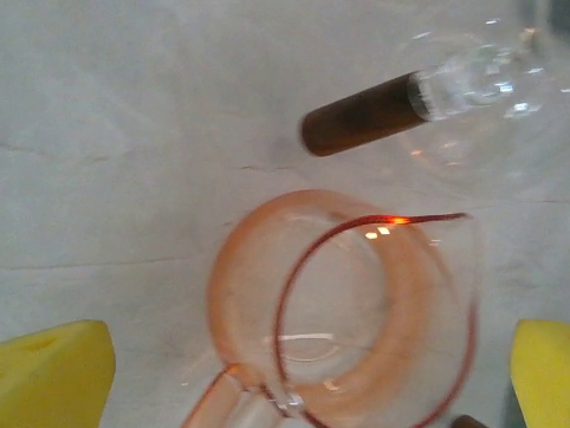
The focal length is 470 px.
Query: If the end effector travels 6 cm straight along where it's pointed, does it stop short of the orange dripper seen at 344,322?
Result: Yes
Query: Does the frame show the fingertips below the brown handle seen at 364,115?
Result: Yes.
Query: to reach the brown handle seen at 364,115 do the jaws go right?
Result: Yes
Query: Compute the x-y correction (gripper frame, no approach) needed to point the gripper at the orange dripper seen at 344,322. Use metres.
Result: Go 0.019 m right and 0.104 m down.
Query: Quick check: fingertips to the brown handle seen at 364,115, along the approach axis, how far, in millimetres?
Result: I'd say 107 mm.
